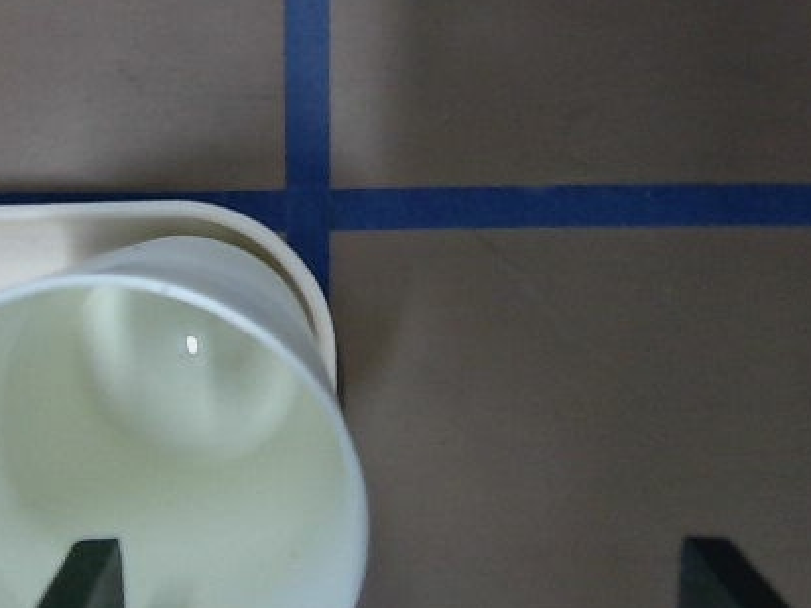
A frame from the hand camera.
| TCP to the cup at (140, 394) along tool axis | 5.2 cm |
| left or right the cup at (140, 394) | Left |
